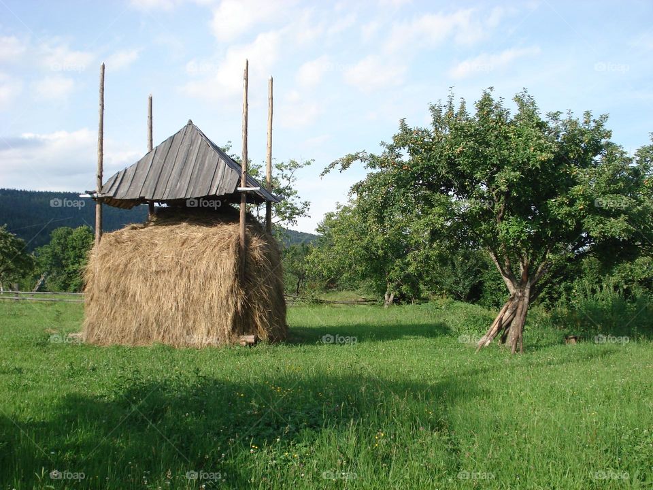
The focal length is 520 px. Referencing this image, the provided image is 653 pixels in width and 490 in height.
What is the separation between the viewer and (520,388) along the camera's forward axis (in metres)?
8.19

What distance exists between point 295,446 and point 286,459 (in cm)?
27

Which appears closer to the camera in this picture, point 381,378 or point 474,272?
point 381,378

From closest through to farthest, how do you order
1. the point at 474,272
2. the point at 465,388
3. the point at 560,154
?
the point at 465,388 < the point at 560,154 < the point at 474,272

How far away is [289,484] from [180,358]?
250 inches

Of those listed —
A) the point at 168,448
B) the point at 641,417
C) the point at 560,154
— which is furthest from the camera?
the point at 560,154

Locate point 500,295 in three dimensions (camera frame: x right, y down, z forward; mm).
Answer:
(8994, 2612, 26891)

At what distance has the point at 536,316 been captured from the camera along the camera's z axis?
21078 mm

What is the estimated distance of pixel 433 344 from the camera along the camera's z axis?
546 inches

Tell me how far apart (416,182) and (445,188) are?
840 millimetres

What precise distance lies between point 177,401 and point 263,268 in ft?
23.4

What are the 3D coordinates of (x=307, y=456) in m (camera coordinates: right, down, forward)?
(-0.19, 2.18, 5.37)

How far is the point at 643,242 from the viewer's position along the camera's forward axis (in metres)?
13.6

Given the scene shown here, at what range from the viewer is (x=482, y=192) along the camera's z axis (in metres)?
12.6

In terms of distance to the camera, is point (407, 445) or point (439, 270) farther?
point (439, 270)

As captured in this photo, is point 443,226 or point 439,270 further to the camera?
point 439,270

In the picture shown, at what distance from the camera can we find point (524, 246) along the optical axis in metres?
13.0

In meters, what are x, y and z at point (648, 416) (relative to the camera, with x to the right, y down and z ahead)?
(4.05, 2.16, 6.56)

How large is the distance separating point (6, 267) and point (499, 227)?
45107 mm

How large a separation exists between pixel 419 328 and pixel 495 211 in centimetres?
646

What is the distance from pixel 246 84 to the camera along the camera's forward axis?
14.4m

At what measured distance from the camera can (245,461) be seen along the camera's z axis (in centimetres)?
530

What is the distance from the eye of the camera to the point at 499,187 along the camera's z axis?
12148 millimetres
